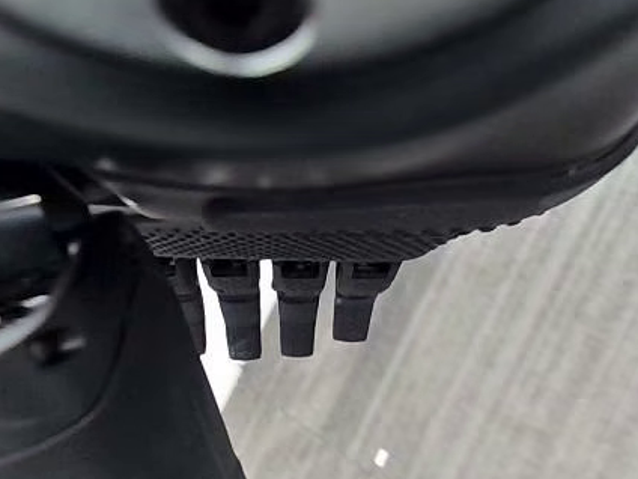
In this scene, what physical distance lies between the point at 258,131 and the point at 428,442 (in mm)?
726

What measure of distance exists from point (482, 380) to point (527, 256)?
0.624 ft

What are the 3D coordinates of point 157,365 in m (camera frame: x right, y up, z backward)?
(-0.022, -0.017, -0.060)

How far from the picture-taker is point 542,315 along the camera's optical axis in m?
0.641

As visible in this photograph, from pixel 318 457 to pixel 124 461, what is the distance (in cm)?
82.5

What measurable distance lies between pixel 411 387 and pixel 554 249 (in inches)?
11.50

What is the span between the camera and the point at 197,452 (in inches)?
2.56

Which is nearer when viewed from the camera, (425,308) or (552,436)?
(552,436)

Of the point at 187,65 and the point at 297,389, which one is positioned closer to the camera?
the point at 187,65

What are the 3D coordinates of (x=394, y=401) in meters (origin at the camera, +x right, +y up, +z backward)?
(0.125, -0.268, -0.735)

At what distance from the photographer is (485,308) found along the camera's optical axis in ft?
2.283

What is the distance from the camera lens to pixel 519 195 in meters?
0.067

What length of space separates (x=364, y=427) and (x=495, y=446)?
21.6cm

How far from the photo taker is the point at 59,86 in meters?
0.046

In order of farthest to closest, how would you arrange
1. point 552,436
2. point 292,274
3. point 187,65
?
1. point 552,436
2. point 292,274
3. point 187,65

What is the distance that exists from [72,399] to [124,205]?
1.03 inches

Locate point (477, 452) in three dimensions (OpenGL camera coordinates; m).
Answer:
(0.224, -0.301, -0.629)

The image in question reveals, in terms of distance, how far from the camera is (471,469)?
0.627 metres

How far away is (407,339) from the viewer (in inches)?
29.93

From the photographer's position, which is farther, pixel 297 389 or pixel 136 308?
pixel 297 389

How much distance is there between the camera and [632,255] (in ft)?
1.973

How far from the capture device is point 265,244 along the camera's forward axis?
9.2 centimetres

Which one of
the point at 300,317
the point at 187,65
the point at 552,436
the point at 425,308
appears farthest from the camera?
the point at 425,308
